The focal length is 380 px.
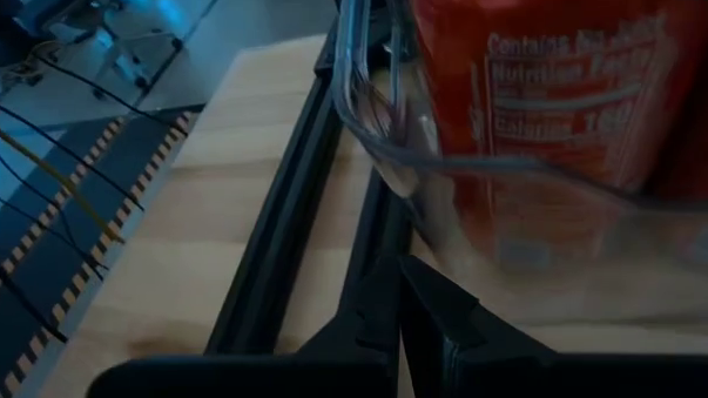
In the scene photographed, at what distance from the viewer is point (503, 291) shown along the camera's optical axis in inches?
5.84

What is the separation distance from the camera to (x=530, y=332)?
137mm

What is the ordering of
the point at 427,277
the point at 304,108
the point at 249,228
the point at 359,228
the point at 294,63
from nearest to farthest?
the point at 427,277, the point at 359,228, the point at 249,228, the point at 304,108, the point at 294,63

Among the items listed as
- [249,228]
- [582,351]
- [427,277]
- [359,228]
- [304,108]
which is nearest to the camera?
[427,277]

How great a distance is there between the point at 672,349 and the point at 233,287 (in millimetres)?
163

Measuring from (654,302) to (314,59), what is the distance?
25.4cm

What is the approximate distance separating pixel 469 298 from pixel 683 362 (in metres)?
0.042

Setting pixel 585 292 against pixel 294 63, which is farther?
pixel 294 63

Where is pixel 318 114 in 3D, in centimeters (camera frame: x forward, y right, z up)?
(23.0, -2.1, 5.1)

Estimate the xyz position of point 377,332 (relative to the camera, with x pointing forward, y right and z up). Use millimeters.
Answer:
(62, 4, -22)

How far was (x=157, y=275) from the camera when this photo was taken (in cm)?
21.3

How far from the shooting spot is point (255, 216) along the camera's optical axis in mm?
216

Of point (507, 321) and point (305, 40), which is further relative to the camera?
point (305, 40)

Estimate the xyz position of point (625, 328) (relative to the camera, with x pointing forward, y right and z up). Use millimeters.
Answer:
(129, 94, -45)

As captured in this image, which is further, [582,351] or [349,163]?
[349,163]

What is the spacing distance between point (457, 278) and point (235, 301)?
3.69 inches

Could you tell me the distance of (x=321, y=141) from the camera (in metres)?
0.215

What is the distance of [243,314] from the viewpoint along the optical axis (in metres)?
0.159

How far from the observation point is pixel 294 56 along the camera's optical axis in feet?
0.989

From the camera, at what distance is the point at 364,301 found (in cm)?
7.5

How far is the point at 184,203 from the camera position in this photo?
243mm

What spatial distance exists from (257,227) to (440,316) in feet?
0.430

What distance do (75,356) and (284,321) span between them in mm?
122
